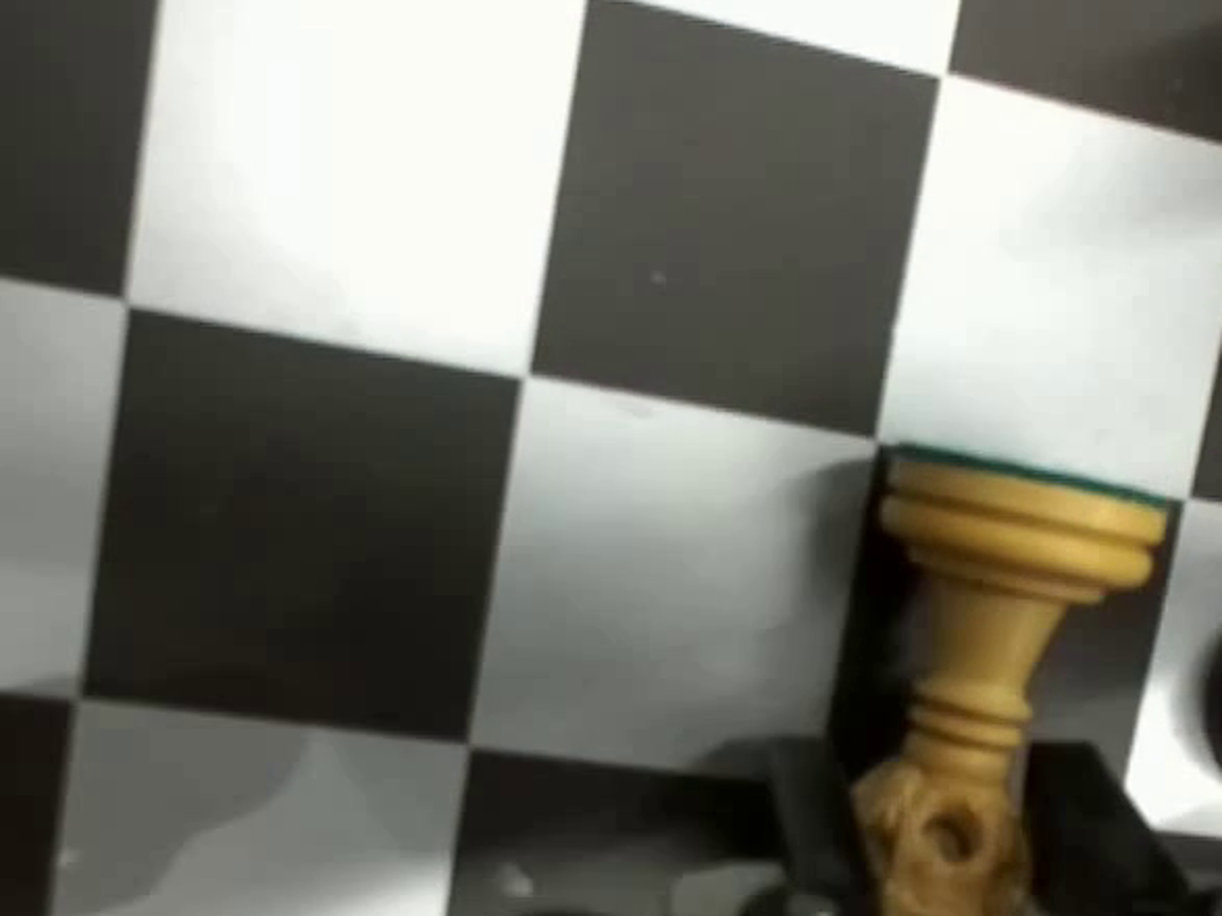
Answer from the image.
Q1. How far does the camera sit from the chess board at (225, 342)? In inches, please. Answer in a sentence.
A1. The camera is separated from the chess board at (225, 342) by 5.9 inches.

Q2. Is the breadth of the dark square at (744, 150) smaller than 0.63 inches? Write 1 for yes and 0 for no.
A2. 0

